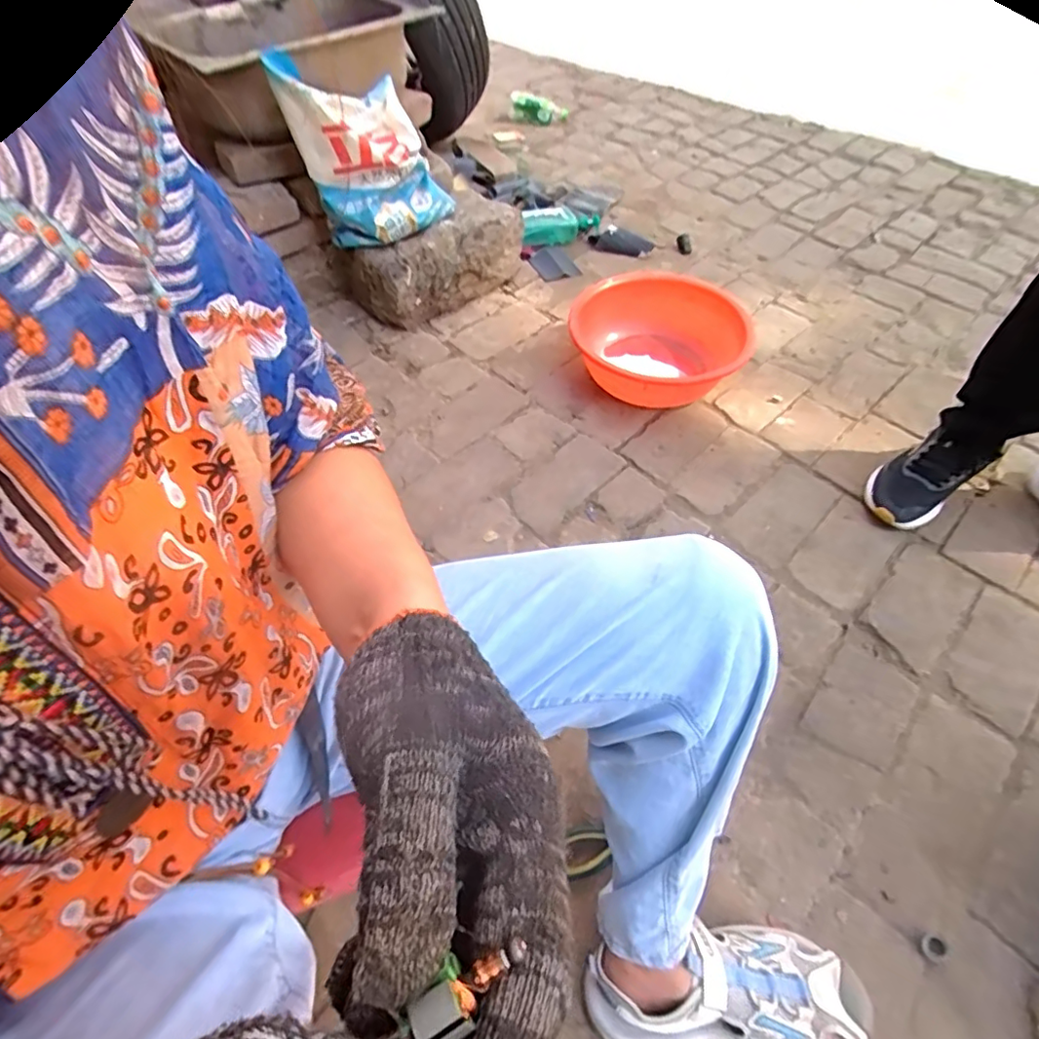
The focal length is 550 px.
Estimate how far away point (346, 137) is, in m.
1.056
